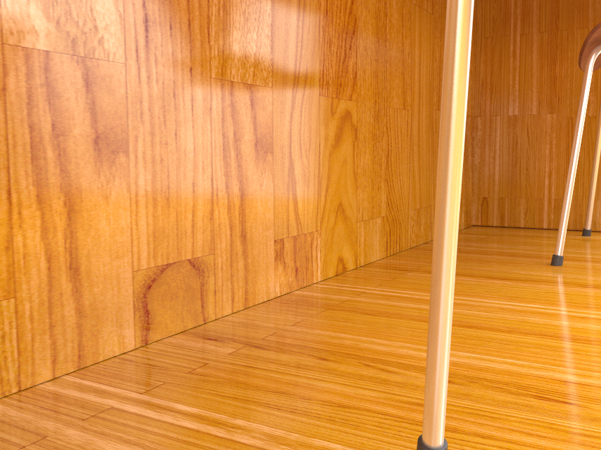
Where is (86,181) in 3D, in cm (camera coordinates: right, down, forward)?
(-18, -4, 51)

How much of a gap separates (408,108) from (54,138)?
2.51 feet

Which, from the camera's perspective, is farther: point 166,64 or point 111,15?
point 166,64

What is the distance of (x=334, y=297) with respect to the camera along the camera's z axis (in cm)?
78

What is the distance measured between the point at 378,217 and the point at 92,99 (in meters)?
0.61

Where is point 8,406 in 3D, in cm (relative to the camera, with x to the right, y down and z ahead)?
(-21, 13, 44)

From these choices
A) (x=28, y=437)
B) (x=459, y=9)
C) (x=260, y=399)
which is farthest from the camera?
(x=260, y=399)

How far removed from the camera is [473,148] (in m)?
1.51

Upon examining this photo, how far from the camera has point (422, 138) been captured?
1202 millimetres

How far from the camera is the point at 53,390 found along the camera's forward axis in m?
0.47

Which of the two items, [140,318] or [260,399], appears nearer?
[260,399]

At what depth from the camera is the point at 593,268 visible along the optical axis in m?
0.95

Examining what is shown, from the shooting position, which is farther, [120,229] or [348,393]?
[120,229]

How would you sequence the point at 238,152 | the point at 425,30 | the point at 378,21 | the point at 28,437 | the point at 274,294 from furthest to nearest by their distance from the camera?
the point at 425,30, the point at 378,21, the point at 274,294, the point at 238,152, the point at 28,437

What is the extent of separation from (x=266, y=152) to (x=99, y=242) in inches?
10.5

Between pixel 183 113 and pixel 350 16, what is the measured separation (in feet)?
1.34

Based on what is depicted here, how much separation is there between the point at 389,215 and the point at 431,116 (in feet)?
0.92

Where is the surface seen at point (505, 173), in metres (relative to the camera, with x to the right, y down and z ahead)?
(0.49, -0.12, 1.48)

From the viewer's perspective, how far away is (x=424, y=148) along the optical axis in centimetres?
121

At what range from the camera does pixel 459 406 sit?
0.44 meters

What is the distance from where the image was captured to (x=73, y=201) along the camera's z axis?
0.50 m

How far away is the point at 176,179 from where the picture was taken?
0.61 m

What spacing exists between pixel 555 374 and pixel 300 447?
9.3 inches
